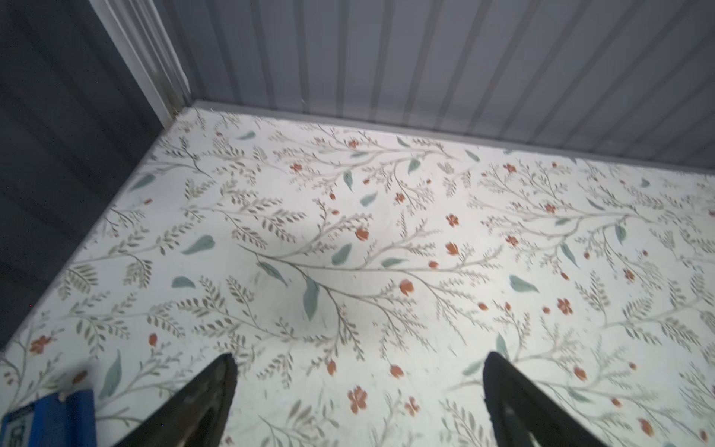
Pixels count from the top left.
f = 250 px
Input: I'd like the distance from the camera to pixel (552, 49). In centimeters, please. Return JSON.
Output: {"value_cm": 33}
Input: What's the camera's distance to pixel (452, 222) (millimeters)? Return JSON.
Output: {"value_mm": 315}
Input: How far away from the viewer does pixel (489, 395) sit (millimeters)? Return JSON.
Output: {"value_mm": 90}
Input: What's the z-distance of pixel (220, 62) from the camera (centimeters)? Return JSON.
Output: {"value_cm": 38}
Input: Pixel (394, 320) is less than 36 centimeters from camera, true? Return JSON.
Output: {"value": true}
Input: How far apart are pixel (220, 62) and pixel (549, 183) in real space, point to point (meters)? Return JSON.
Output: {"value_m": 0.52}
